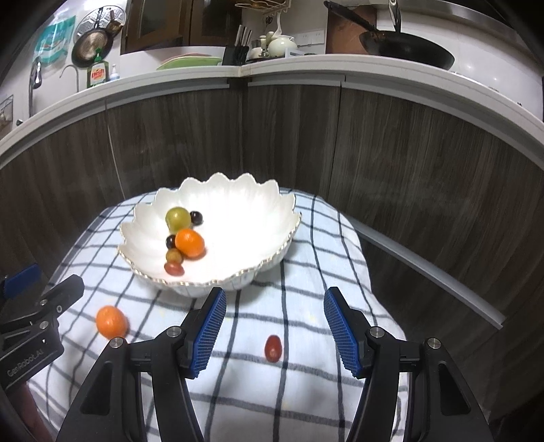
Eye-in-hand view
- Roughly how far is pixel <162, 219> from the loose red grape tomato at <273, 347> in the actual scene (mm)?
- Around 304 mm.
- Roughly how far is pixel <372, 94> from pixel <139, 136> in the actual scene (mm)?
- Around 595 mm.
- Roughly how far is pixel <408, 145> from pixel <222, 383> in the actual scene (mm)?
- Around 472 mm.
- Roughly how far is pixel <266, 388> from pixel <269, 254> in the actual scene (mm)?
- Around 181 mm.
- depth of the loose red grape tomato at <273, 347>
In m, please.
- Around 0.191 m.
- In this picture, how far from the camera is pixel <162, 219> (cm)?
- Around 35.7 cm.
